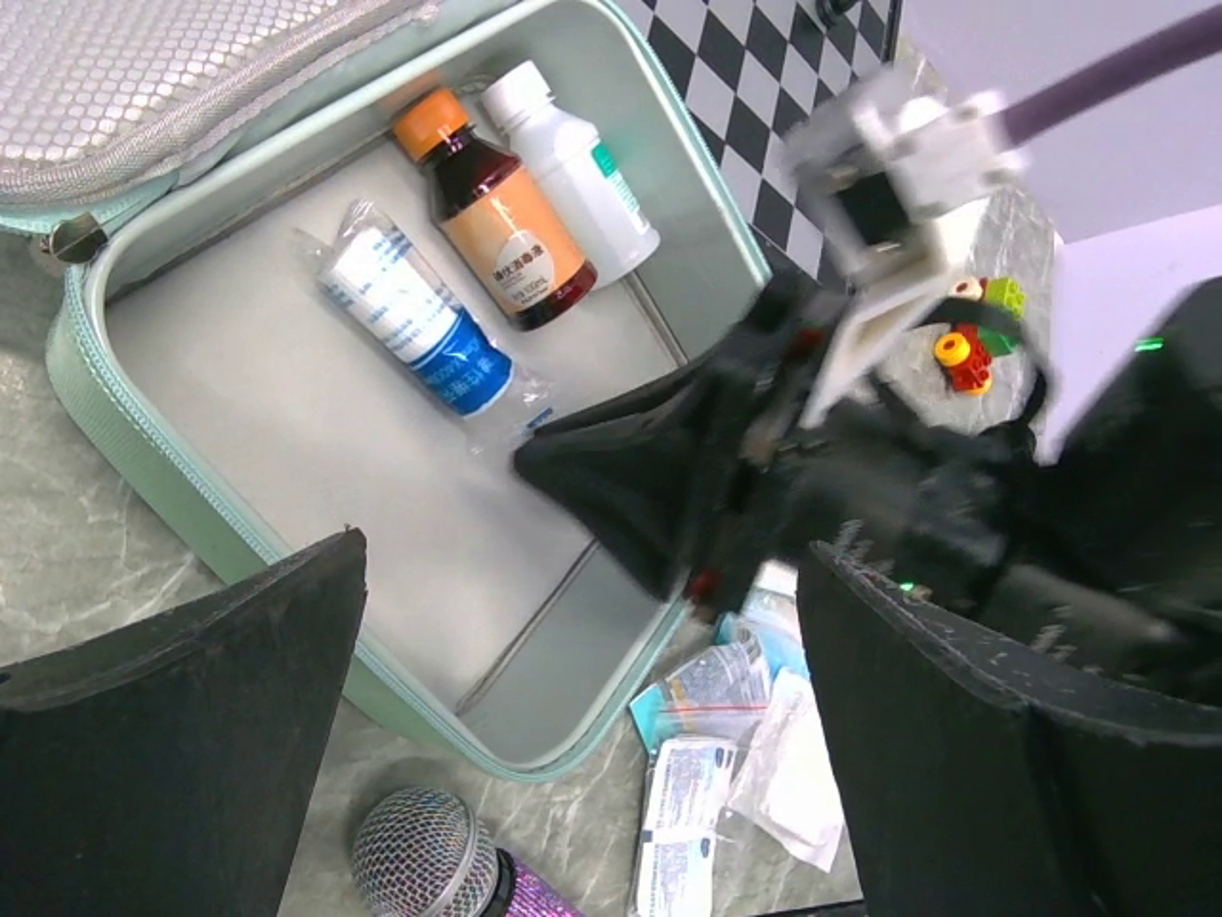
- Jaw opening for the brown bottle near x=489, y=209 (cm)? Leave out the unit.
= 4.2
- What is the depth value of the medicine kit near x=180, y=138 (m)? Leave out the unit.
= 0.187
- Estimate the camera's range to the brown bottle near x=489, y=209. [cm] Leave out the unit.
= 30.3
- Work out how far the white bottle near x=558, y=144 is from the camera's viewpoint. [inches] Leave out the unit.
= 12.9
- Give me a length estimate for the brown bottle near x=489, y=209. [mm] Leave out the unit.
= 99
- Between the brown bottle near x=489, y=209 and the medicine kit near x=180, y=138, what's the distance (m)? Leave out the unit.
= 0.133
